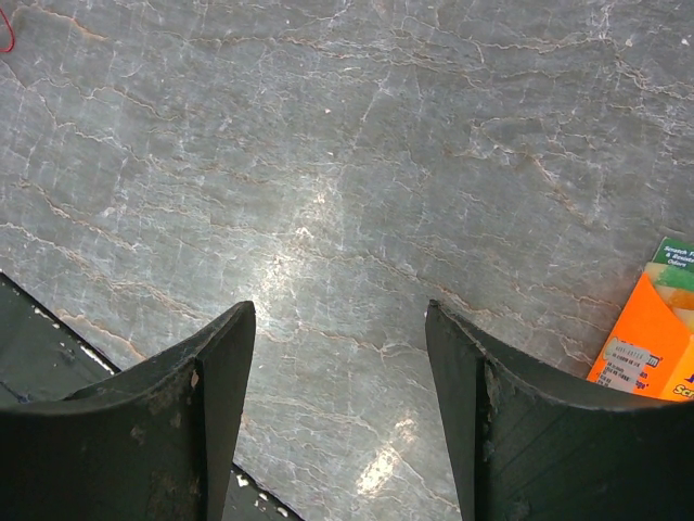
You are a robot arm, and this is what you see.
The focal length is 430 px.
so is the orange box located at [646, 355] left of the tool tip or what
no
